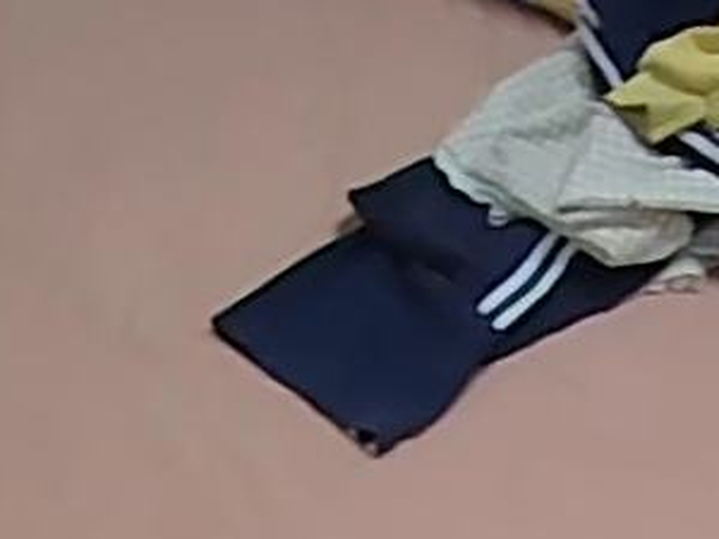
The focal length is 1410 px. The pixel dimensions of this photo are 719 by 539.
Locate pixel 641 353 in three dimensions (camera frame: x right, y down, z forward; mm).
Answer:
(227, 68, 1119)

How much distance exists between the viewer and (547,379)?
1.100m

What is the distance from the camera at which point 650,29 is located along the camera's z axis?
1.271m

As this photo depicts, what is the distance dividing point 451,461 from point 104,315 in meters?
0.307

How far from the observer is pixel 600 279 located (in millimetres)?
1148

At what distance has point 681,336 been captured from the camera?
44.56 inches

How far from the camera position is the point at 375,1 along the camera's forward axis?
151.1cm

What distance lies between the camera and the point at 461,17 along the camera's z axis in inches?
59.00

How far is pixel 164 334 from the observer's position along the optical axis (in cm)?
113.6

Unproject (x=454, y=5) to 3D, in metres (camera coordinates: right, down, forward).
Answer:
(0.102, -0.284, 1.512)

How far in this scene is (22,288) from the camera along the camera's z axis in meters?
1.170

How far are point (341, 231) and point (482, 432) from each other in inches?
9.75

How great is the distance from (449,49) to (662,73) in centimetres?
33.3

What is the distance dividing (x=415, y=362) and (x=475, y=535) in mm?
158

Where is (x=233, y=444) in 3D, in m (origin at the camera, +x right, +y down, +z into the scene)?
(-0.089, 0.127, 1.056)

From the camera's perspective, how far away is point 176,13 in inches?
58.82

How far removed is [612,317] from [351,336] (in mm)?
215
